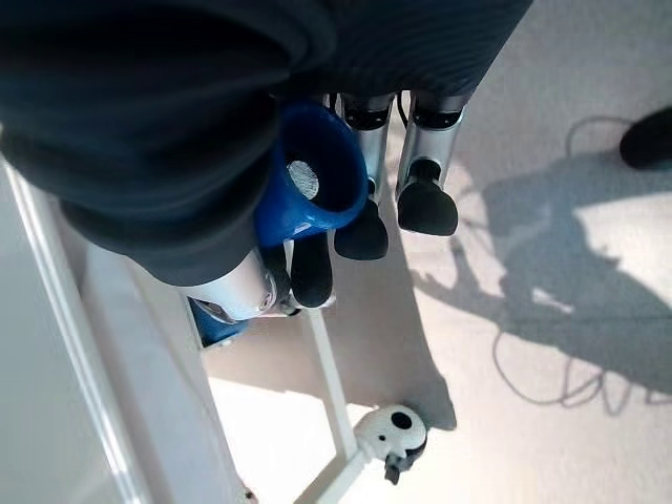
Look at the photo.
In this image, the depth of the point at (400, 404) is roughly 68.3 cm.
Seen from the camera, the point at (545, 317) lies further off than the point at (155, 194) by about 47.0 cm.
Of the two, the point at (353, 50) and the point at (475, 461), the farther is the point at (475, 461).
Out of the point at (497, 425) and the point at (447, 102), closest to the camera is the point at (447, 102).
